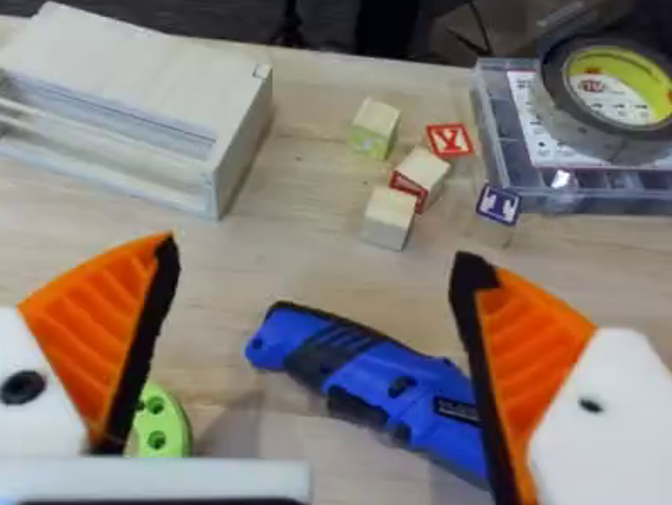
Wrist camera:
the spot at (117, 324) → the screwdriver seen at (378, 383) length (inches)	8.2
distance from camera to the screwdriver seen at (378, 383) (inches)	13.6
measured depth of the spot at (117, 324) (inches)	6.3
